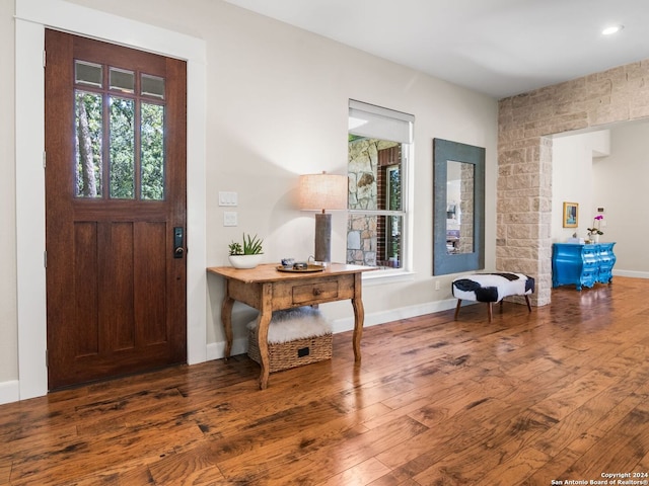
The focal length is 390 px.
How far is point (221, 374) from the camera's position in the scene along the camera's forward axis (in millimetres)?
2742

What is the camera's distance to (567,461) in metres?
1.75

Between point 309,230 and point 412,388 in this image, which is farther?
point 309,230

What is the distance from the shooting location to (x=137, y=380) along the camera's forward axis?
8.59 ft

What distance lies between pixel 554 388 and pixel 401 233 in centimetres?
230

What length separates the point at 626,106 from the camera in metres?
4.14

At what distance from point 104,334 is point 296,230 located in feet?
5.41

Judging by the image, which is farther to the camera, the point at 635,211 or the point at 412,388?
the point at 635,211

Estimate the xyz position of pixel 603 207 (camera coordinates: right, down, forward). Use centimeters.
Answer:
(587, -76, 817)

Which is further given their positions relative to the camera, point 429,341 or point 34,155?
point 429,341

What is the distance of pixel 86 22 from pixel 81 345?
2058 millimetres

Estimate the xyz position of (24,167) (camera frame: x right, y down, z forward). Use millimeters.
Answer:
(-1770, -446, 2297)

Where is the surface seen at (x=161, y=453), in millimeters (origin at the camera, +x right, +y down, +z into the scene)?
(-753, 973, 1798)

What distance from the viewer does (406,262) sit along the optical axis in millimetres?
4457

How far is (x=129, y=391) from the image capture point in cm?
244

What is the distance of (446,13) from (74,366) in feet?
12.4

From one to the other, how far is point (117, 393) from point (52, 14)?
2.34m

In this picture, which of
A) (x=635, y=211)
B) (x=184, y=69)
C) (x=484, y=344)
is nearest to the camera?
(x=184, y=69)

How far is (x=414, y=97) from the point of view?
4348mm

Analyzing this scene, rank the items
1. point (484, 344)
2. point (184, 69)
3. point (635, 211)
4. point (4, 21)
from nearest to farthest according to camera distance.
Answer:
1. point (4, 21)
2. point (184, 69)
3. point (484, 344)
4. point (635, 211)

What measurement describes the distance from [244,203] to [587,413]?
2.66m

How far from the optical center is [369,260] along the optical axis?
4410 mm

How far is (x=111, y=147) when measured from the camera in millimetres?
2574
